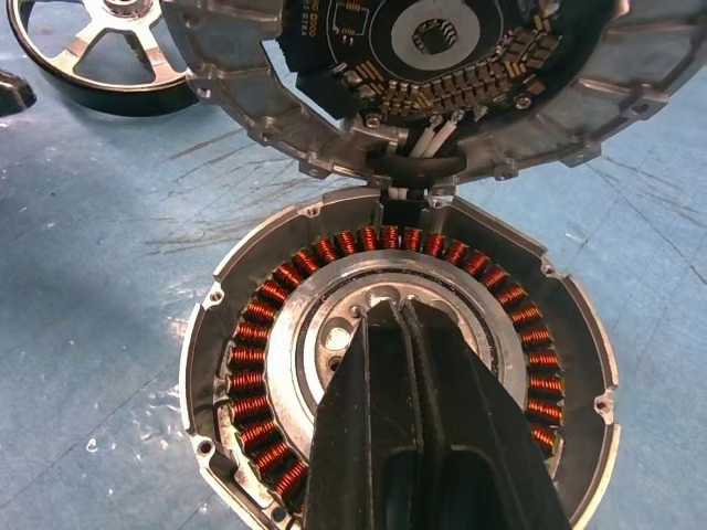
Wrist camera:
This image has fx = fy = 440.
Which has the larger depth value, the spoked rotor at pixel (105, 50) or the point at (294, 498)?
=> The spoked rotor at pixel (105, 50).
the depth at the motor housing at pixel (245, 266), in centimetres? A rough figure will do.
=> 11 cm.
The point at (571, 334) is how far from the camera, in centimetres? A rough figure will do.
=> 10 cm.
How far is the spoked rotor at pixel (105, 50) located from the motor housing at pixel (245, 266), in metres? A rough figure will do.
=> 0.16 m.
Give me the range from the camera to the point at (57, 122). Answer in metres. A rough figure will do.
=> 0.17 m.
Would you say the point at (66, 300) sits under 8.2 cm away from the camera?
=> Nope.
